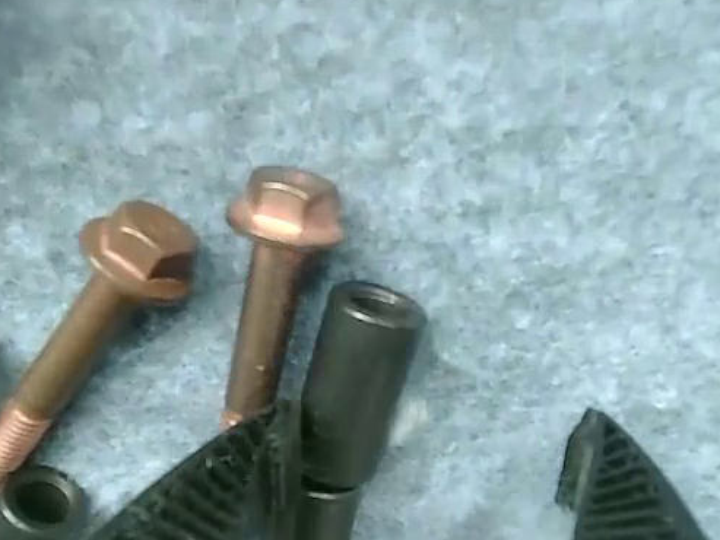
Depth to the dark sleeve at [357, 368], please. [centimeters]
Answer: 11.1 centimeters
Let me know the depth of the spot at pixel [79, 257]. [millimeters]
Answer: 125 millimeters
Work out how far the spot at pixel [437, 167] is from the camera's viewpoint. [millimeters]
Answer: 115 millimeters
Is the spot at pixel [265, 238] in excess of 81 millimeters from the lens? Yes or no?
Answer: yes
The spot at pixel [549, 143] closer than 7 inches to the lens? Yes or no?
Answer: yes
